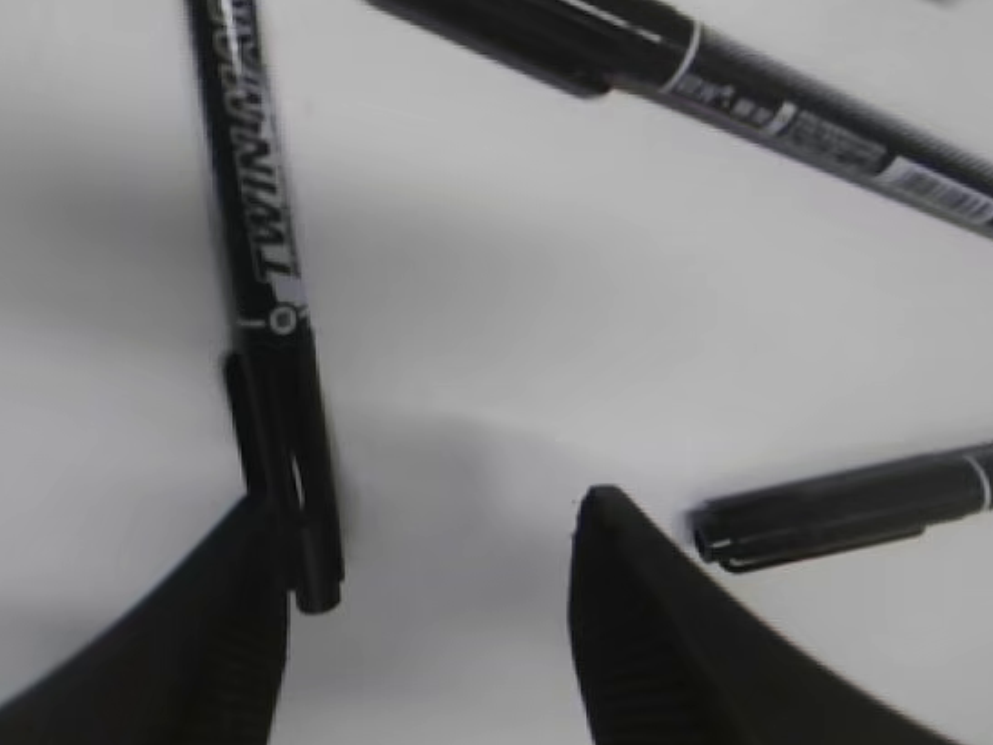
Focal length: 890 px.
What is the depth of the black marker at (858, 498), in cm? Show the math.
Real size ≈ 1.3 cm
Opposite edges: (853, 470), (868, 545)
Size in the image = √((868 − 853)² + (545 − 470)²) = 76 px
Depth = focal length × real size / size in the image = 890 × 1.3 / 76 = 15.2 cm
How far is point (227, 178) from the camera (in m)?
0.121
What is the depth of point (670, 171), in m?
0.135
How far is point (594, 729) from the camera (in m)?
0.114
